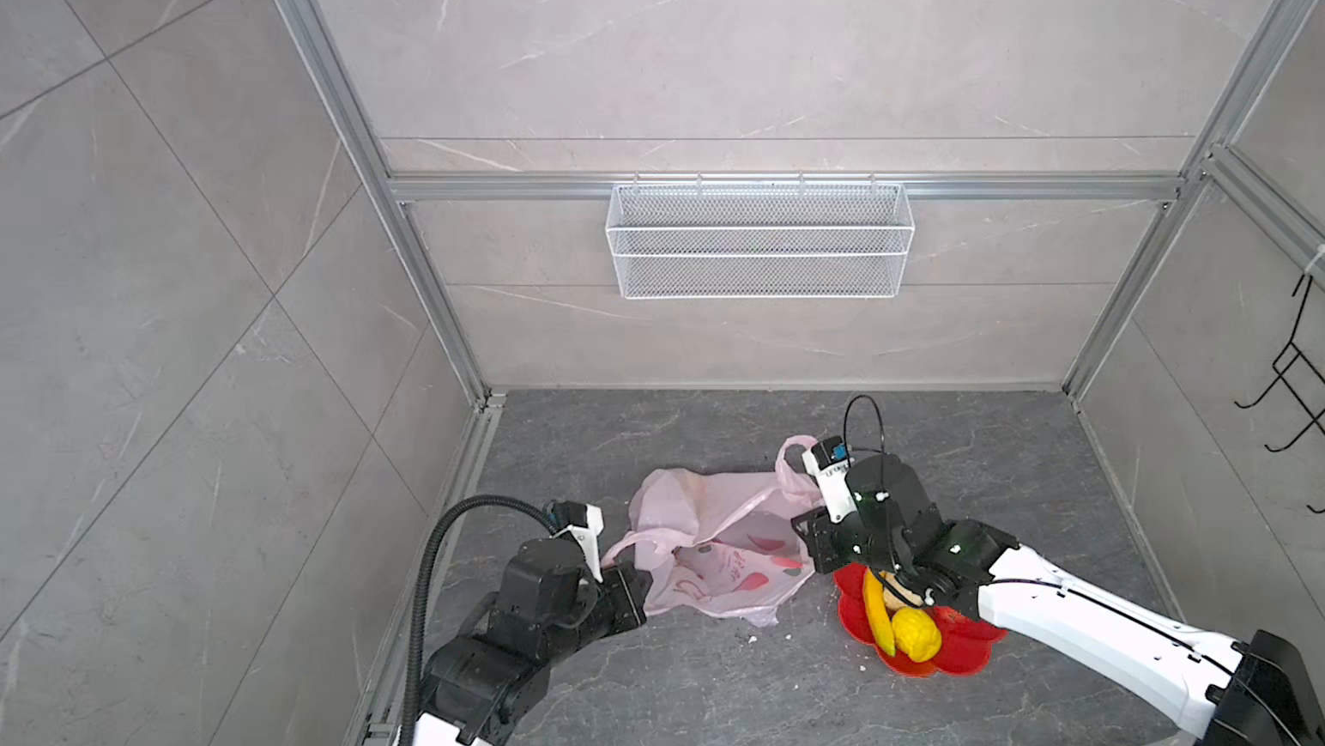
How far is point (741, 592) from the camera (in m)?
0.858
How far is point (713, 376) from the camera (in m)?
1.250
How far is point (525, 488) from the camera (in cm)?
108.4
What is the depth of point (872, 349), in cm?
121.7
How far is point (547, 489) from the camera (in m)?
1.079
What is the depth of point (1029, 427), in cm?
118.1
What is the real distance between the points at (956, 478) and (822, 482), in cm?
47.9
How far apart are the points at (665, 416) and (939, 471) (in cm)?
51.3
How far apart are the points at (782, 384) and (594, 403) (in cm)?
37.4
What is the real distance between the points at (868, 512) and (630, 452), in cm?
61.8
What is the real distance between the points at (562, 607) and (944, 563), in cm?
34.3
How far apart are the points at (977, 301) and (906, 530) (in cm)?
67.0
